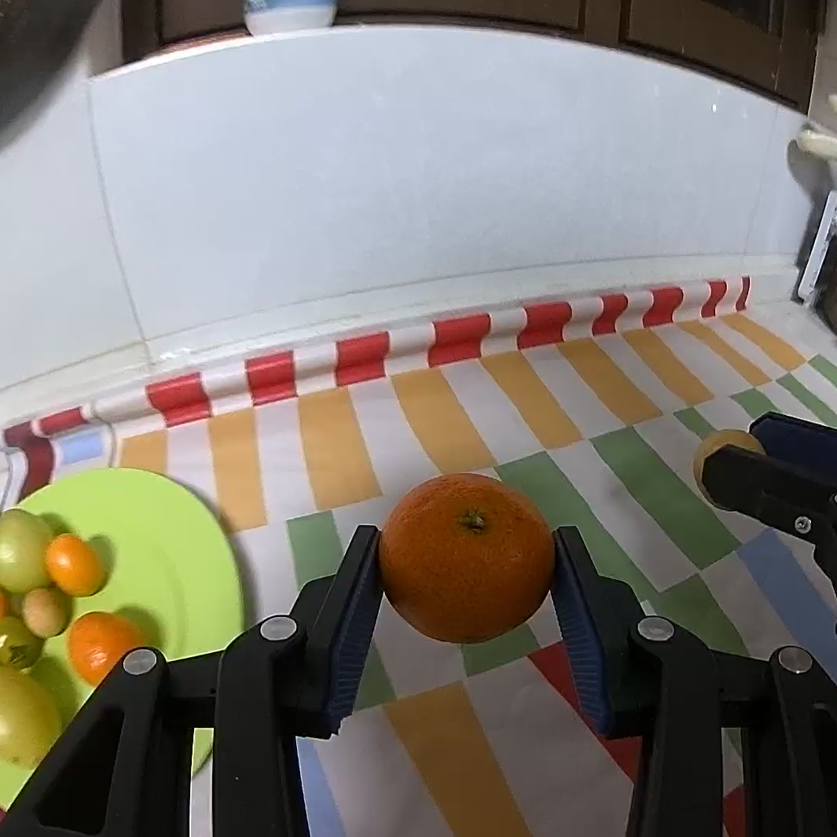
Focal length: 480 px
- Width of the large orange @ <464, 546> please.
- Probably around 4.0 cm.
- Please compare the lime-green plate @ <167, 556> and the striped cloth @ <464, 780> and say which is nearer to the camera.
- The closer one is the striped cloth.
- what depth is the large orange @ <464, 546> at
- 9.9 cm.
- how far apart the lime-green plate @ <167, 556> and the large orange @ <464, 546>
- I'd say 20.2 cm.
